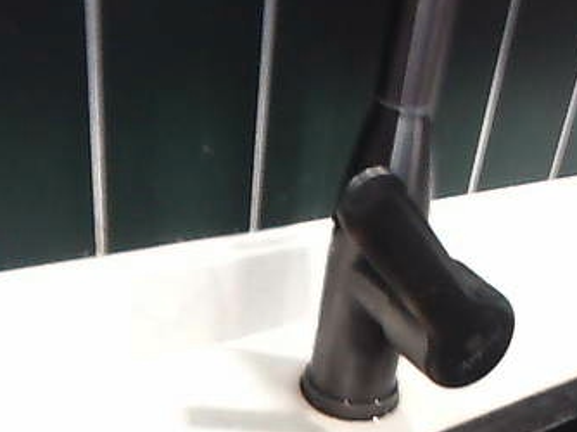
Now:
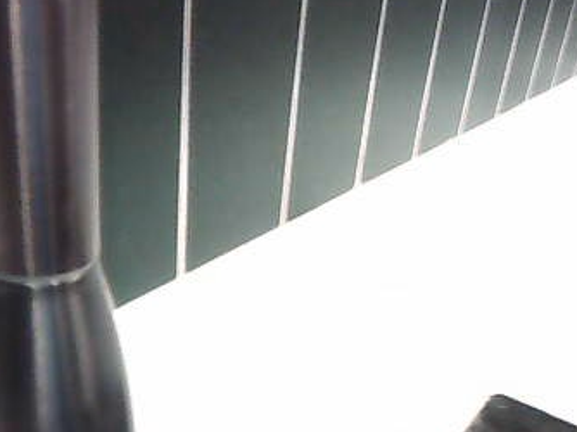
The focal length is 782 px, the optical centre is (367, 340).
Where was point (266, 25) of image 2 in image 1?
[563, 30]
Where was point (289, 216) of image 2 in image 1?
[557, 175]
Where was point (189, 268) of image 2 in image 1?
[476, 190]
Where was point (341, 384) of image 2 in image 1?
[569, 299]
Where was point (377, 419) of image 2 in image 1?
out of view
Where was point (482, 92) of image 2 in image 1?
out of view
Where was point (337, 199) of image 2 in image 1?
out of view
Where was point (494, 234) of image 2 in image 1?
out of view
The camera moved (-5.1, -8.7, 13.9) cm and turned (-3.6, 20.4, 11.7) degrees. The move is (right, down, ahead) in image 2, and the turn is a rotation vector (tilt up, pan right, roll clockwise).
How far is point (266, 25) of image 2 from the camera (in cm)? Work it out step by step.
Match in image 1: (563, 30)
Lens distortion: small
With the camera's turn undone = (563, 30) rotated by (3.6, -20.4, -11.7) degrees = (210, -30)
Shift in x = 210 − 266 = -56 px
Pixels from centre = 210 − 367 = -157 px
Depth = (focal length × move right − pixels from centre × move ahead) / shift = (782 × (-5.1) − (-157) × 13.9) / (-56) = (-3988.2 − (-2182.3)) / (-56) = -1805.9 / (-56) = 32.2 cm
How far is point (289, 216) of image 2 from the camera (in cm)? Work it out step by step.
Match in image 1: (557, 175)
Lens distortion: small
With the camera's turn undone = (557, 175) rotated by (3.6, -20.4, -11.7) degrees = (235, 119)
Shift in y = 119 − 216 = -97 px
Pixels from centre = 119 − 340 = -221 px
Depth = (focal length × move down − pixels from centre × move ahead) / shift = (782 × (-8.7) − (-221) × 13.9) / (-97) = (-6803.4 − (-3071.9)) / (-97) = -3731.5 / (-97) = 38.5 cm
